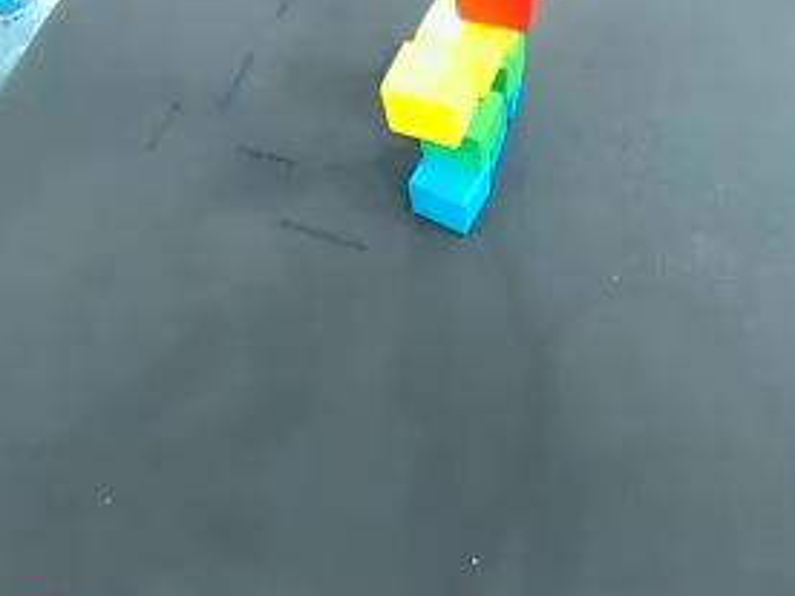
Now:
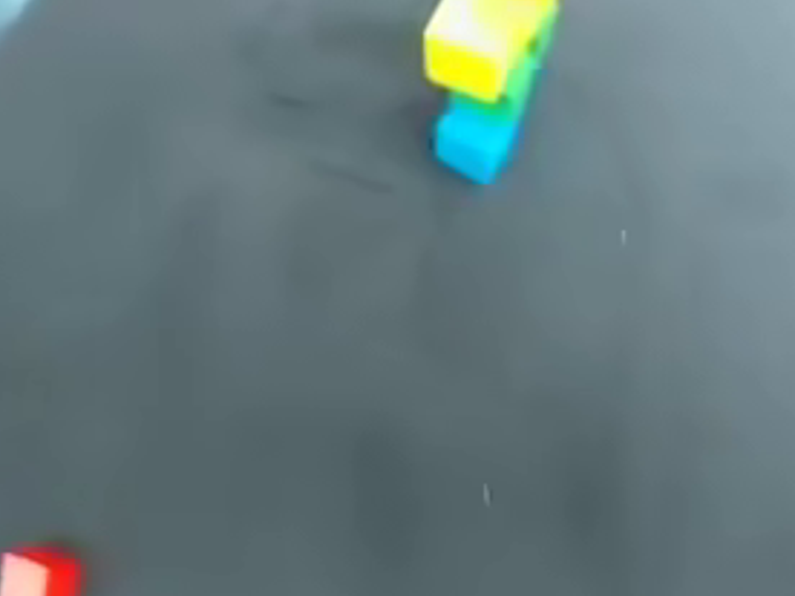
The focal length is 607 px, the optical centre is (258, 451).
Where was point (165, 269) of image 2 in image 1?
[153, 334]
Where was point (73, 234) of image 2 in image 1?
[66, 302]
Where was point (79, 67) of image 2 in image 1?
[67, 133]
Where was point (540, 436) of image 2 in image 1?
[525, 486]
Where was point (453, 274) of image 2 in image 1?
[433, 326]
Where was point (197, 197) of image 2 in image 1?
[181, 261]
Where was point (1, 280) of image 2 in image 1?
[2, 349]
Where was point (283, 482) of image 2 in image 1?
[271, 541]
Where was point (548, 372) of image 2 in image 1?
[533, 420]
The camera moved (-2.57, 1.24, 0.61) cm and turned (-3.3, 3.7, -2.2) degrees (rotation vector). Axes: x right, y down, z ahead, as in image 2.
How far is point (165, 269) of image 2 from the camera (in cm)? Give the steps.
Match in image 1: (153, 334)
Lens distortion: small
With the camera's turn undone = (153, 334) rotated by (3.3, -3.7, 2.2) degrees = (116, 291)
Shift in x = 116 − 165 = -49 px
Pixels from centre = 116 − 258 = -142 px
Depth = (focal length × move right − pixels from centre × move ahead) / shift = (607 × (-2.57) − (-142) × 0.61) / (-49) = (-1559.99 − (-86.62)) / (-49) = -1473.37 / (-49) = 30.1 cm
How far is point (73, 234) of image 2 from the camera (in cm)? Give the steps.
Match in image 1: (66, 302)
Lens distortion: too large to triangulate
Estimated depth ≈ 32.4 cm
